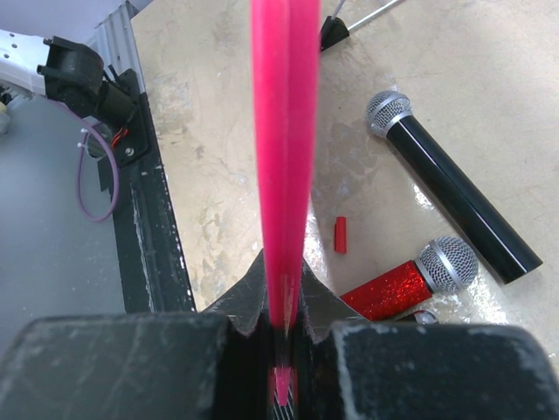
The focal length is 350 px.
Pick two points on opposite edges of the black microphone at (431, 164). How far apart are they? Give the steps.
Real size ~ 22.2 cm
Opposite edges: (375, 95), (522, 274)
Size in the image = sqrt((522 - 375)**2 + (274 - 95)**2) = 232 px
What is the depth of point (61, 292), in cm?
55.0
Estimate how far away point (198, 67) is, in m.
0.567
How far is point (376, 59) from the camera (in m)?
0.430
